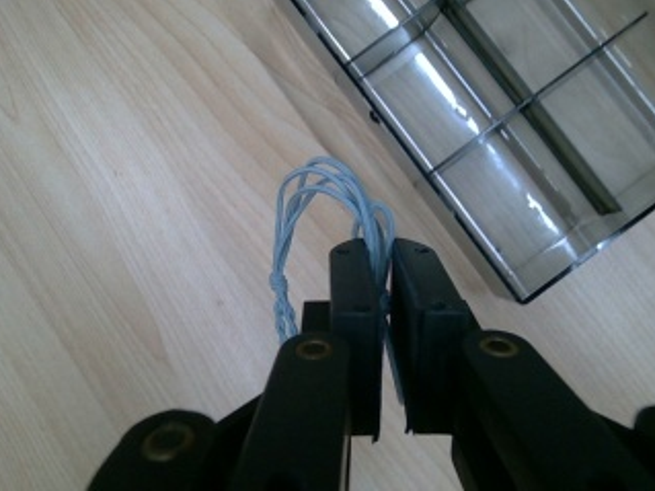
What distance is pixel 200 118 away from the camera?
0.720ft

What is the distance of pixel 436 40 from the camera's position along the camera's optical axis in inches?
8.25

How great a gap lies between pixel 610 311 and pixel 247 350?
0.170 meters

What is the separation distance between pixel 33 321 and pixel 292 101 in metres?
0.166

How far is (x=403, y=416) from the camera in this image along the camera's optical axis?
0.677 ft

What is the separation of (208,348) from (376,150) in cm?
12.4

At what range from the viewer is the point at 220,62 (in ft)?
0.721

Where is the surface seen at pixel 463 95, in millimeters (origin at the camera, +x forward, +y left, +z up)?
(209, -64, 71)

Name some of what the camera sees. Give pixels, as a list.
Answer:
- thin pale-blue bundled cord (370, 222)
- smoky clear-plastic compartment box (561, 122)

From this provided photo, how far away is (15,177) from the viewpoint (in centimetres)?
22.5

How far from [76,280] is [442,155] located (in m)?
0.187

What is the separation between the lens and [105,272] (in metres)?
0.220

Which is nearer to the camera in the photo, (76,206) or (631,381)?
(631,381)

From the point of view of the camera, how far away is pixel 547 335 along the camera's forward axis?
20.3cm

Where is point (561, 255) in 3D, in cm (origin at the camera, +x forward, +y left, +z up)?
(20.1, -10.8, -0.5)

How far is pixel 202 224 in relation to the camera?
21.7 centimetres
